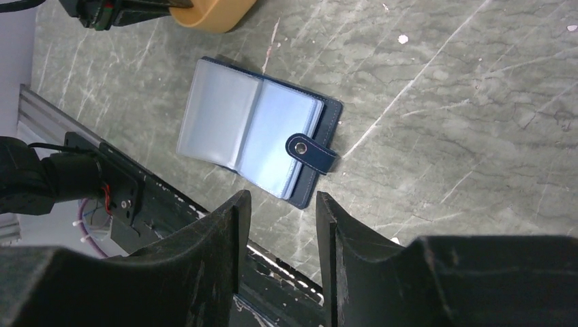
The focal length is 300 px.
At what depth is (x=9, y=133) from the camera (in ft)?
1.877

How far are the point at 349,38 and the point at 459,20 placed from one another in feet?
0.263

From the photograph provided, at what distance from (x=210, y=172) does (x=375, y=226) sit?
0.188 meters

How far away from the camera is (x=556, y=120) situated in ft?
0.603

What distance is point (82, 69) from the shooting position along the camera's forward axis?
1.479 feet

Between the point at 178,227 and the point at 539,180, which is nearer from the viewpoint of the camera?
the point at 539,180

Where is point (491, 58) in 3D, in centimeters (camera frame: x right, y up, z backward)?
(13.3, 7.0, -19.8)

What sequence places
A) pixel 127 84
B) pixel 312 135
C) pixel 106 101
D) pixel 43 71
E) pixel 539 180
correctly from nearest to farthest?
pixel 539 180 → pixel 312 135 → pixel 127 84 → pixel 106 101 → pixel 43 71

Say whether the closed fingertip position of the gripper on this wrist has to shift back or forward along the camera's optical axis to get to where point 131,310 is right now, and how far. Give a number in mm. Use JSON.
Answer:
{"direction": "back", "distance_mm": 101}

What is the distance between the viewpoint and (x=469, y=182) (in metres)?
0.209

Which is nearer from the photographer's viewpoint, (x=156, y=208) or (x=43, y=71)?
(x=156, y=208)

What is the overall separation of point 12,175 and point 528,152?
18.79 inches

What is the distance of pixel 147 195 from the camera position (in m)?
0.392

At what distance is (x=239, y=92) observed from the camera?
28.2 centimetres

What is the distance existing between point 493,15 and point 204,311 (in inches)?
9.44

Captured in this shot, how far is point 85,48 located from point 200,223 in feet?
1.589

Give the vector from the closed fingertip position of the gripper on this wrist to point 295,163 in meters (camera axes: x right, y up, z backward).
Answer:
(0.007, 0.017, -0.115)

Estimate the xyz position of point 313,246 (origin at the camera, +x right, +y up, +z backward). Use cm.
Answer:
(1.8, -7.8, -27.5)

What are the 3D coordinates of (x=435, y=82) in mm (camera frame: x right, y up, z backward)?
(103, 59, -216)

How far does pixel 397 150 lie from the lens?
232mm

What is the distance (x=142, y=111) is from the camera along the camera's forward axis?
0.387 m

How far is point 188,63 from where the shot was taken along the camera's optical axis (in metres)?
0.338

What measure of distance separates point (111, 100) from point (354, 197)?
373mm

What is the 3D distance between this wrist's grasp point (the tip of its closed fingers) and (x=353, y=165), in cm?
11.7

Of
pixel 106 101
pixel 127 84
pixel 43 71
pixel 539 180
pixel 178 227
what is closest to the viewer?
pixel 539 180

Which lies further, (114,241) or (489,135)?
(114,241)

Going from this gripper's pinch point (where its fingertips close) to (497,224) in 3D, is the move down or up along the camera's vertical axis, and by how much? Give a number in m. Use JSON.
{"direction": "down", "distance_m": 0.025}
